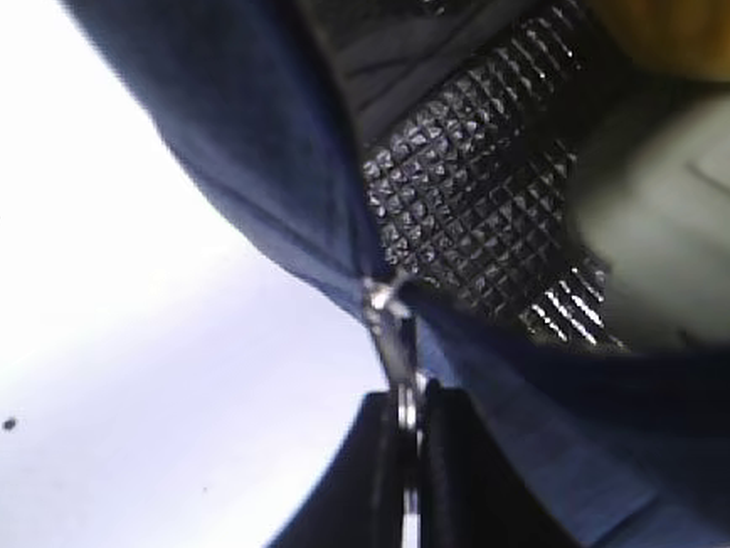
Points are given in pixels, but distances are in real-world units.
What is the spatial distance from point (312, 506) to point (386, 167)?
6.78 inches

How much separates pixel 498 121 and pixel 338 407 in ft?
0.322

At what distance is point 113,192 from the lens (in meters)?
0.259

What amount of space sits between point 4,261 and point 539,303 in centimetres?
15.8

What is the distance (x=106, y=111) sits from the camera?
0.271 metres

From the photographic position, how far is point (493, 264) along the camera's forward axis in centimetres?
23.5

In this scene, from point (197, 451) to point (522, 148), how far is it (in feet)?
0.416

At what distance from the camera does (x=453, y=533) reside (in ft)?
0.264

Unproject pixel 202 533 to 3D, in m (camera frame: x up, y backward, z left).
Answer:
(-0.067, -0.218, 0.042)

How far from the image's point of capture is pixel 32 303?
248mm

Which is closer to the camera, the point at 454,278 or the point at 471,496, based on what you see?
the point at 471,496

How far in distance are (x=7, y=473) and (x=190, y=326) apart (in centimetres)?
6.1

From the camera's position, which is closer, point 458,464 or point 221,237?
point 458,464

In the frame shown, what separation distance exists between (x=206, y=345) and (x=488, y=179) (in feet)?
0.312

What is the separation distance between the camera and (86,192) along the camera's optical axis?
0.260 metres

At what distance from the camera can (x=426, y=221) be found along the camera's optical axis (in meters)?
0.242

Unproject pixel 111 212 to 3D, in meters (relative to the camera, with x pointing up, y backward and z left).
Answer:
(0.019, -0.257, 0.076)

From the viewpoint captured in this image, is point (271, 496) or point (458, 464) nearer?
point (458, 464)

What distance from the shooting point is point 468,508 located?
3.32 inches

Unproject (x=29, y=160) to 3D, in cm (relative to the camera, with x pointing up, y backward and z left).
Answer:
(3.6, -26.7, 10.4)

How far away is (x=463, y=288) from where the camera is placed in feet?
0.769
